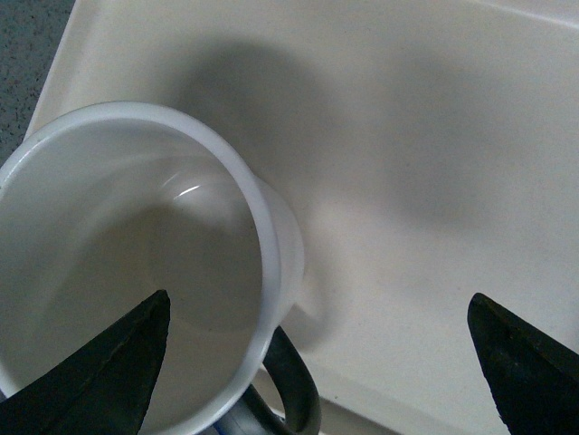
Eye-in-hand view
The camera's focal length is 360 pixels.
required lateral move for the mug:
left
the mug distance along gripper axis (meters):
0.04
